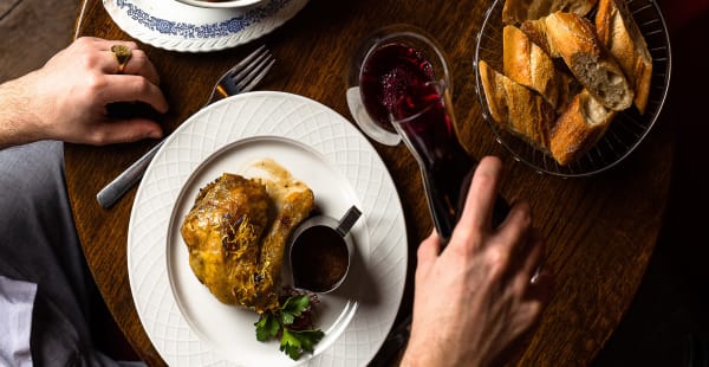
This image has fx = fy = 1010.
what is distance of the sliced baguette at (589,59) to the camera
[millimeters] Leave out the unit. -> 830
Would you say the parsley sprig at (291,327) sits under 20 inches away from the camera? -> no
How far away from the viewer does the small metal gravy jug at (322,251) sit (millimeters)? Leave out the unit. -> 897
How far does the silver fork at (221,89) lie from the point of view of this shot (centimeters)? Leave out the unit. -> 91.5
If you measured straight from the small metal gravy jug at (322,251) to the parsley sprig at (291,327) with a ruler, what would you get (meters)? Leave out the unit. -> 0.074
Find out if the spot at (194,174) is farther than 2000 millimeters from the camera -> no
